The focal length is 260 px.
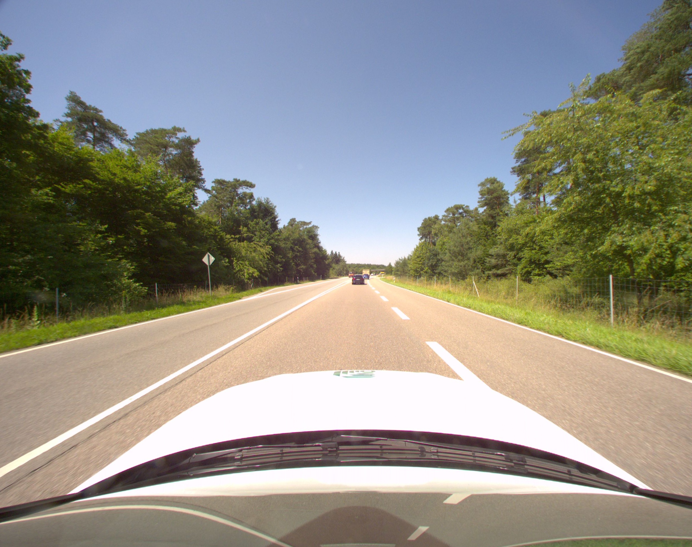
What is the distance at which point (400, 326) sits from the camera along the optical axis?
24.7 feet

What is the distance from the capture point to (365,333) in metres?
6.61

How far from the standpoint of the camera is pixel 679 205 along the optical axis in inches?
312

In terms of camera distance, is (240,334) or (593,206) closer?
(240,334)

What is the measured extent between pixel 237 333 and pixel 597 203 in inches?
522

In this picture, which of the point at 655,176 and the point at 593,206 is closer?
the point at 655,176

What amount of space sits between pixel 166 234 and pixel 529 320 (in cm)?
2171

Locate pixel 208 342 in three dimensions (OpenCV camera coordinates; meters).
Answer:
(-3.23, 1.58, 5.88)

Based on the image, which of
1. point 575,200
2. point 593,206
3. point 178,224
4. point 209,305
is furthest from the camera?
point 178,224

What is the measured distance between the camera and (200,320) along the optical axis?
340 inches

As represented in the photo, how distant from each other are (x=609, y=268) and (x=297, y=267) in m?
61.3

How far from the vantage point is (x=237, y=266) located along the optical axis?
98.6 feet

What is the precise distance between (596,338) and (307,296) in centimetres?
1479

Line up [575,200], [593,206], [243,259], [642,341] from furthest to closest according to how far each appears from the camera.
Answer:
[243,259]
[593,206]
[575,200]
[642,341]

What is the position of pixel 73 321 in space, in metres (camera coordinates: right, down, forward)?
(-8.66, 1.54, 8.09)

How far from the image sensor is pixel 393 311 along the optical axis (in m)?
10.5

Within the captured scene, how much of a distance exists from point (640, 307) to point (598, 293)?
2.12m

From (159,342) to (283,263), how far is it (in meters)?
44.2

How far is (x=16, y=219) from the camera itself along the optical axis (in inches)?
381

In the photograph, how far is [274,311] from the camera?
10666 millimetres

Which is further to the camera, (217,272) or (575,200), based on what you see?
(217,272)

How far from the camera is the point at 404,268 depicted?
74.3m

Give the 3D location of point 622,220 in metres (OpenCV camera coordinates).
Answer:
(8.94, -1.67, 8.52)
